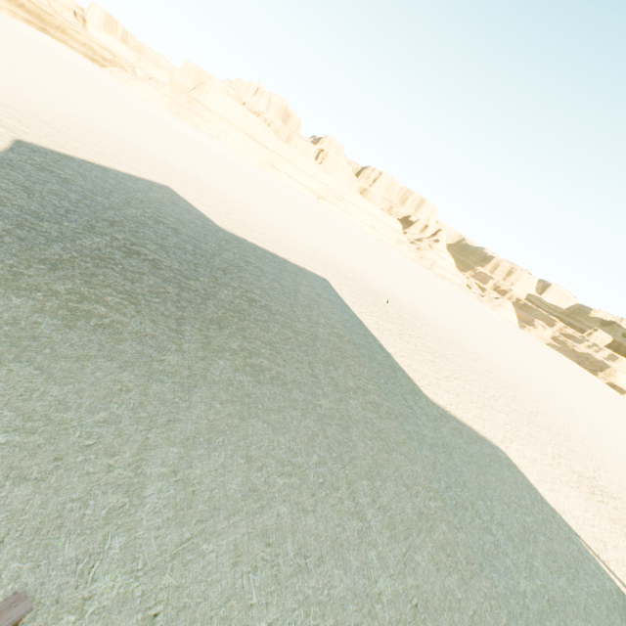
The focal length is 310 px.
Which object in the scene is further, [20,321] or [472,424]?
[472,424]

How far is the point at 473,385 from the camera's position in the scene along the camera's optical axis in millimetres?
16234

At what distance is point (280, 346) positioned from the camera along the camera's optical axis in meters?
8.98

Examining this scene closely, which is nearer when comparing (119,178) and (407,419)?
(407,419)

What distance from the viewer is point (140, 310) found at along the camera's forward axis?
702 cm

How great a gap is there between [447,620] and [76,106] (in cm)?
3298

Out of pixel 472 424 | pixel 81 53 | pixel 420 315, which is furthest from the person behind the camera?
pixel 81 53

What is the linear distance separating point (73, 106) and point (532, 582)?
33492 millimetres

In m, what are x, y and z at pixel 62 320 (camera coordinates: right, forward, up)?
(-4.51, 5.62, -0.13)

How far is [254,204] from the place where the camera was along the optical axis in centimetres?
2794

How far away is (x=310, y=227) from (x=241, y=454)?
3253cm

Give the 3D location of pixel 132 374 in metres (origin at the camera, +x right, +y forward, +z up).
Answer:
(-3.14, 5.45, -1.06)

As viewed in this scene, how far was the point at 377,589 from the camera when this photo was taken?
4539 millimetres

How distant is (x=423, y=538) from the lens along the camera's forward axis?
580 centimetres

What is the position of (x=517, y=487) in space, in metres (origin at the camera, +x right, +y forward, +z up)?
(6.18, 9.44, -5.26)

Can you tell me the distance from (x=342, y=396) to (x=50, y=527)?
6327mm

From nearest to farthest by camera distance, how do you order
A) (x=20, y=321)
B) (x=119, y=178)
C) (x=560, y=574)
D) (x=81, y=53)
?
(x=20, y=321), (x=560, y=574), (x=119, y=178), (x=81, y=53)

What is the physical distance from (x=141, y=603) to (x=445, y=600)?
455cm

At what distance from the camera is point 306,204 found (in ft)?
203

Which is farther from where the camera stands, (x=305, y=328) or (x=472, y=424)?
(x=472, y=424)

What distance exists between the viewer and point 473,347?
84.8 ft

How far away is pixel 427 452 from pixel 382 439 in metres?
1.60

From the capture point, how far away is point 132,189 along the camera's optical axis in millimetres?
13766
